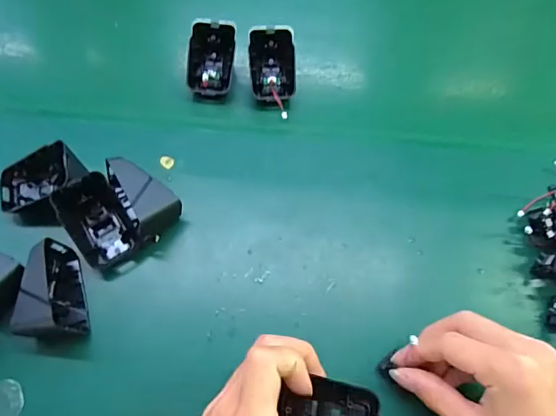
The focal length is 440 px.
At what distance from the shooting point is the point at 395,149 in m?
0.421

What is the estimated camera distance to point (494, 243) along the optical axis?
37.6cm

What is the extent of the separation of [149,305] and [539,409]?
26.2 centimetres

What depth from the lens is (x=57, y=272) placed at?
340 millimetres

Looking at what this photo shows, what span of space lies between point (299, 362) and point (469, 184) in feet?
0.813

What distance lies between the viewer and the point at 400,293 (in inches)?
13.74

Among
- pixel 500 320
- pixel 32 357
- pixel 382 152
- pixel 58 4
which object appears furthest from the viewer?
pixel 58 4

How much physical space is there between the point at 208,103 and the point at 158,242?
15.3 centimetres

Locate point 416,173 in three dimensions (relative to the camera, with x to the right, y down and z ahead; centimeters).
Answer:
(12.6, -3.1, 40.7)

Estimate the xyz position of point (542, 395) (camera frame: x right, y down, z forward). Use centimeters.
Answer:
(14.3, 10.2, 24.3)

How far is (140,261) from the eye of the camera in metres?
0.358

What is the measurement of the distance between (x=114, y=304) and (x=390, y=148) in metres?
0.279

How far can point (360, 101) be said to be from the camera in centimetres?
44.1

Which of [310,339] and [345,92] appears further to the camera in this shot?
[345,92]

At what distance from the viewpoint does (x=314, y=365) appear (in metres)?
0.279

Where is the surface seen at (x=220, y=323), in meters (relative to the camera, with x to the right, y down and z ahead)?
(-0.044, 0.088, 0.334)

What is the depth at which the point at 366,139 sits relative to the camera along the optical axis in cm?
42.5

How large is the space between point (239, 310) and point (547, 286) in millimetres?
246

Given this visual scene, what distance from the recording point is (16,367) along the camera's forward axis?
31.0 cm

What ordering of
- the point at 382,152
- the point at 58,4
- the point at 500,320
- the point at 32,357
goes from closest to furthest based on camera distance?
1. the point at 32,357
2. the point at 500,320
3. the point at 382,152
4. the point at 58,4

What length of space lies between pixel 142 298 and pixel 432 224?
24.5 cm

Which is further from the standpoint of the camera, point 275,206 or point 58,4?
point 58,4
